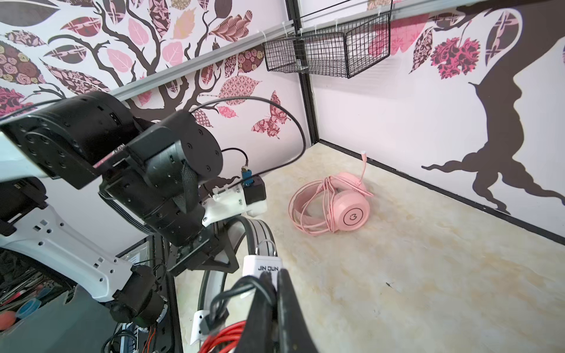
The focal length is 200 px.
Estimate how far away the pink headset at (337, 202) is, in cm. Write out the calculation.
True span ≈ 20.8 cm
Edge pixels: (296, 227), (365, 186)
Span in the image = √((365 - 296)² + (227 - 186)²) = 80 px
Depth = focal length · true span / span in the image = 200 · 20.8 / 80 = 52.0 cm
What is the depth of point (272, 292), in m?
0.078
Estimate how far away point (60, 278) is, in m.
0.609
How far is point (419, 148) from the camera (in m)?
0.575
